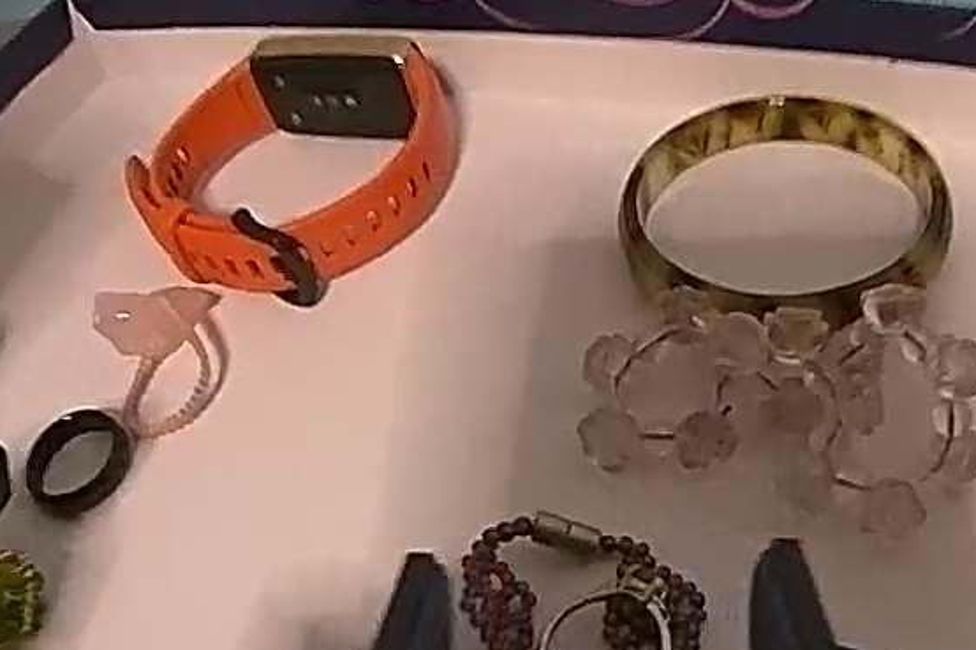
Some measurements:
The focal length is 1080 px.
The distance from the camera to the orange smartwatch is 0.232 m.
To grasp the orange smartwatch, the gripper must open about 0.067 m.
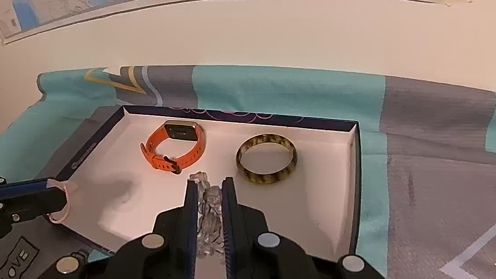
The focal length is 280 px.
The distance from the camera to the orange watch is 0.321 m.
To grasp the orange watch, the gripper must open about 0.068 m.
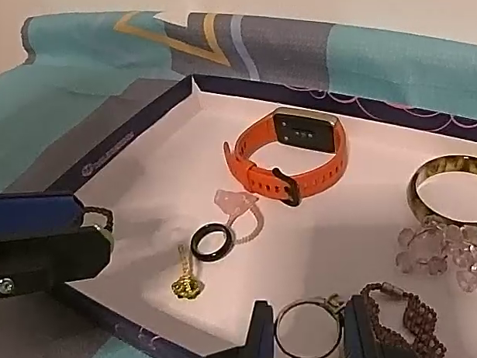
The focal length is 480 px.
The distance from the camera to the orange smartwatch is 0.291 m.
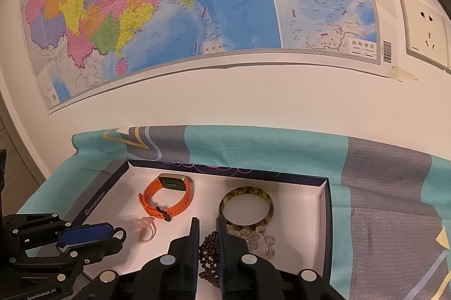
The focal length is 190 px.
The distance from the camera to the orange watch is 0.255 m.
